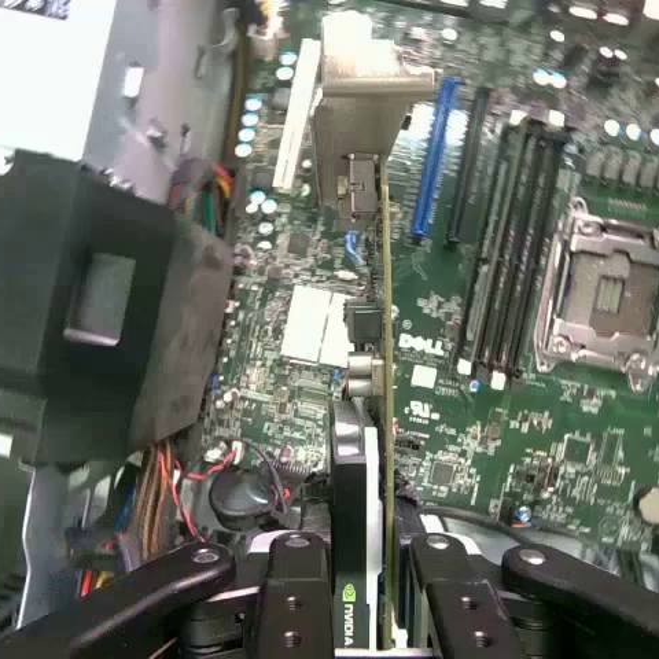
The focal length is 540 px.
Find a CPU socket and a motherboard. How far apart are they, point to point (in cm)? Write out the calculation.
CPU socket: pixel (613, 282), depth ≈ 34.0 cm
Motherboard: pixel (582, 319), depth ≈ 34.1 cm
Offset in the image plane ≈ 3.0 cm
Depth offset = 34.1 - 34.0 = 0.1 cm
Total distance = √(offset in the image plane² + depth offset²) = √(3.0² + 0.1²) = 3.0 cm
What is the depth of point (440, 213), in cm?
34.5
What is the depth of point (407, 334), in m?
0.346
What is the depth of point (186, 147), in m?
0.345
